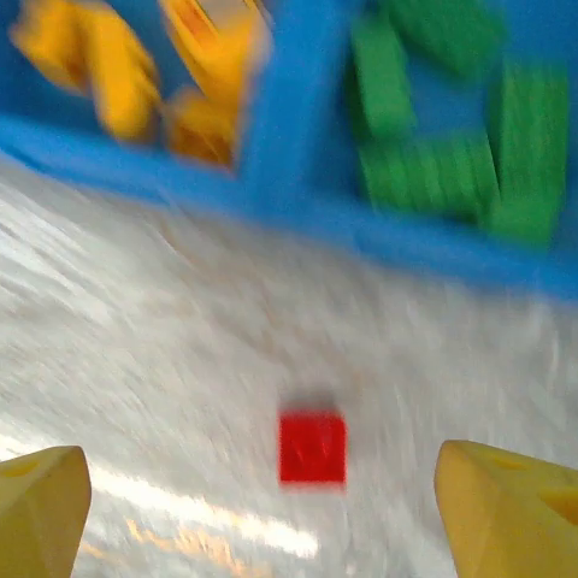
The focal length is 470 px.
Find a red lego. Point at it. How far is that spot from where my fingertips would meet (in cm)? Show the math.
Where the fingertips would meet: pixel (263, 467), depth: about 9.3 cm
Red lego: pixel (311, 438), depth: about 22.1 cm
Forward = object depth - fingertip depth = 22.1 - 9.3 = 12.8 cm
Right of the fingertips: about 2.4 cm
Down from the fingertips: about 3.5 cm
Straight-line distance = sqrt(forward^2 + right^2 + down^2) = sqrt(12.8^2 + 2.4^2 + 3.5^2) = 13.5 cm
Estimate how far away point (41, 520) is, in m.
0.076
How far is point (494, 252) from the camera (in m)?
0.192
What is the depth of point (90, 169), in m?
0.201
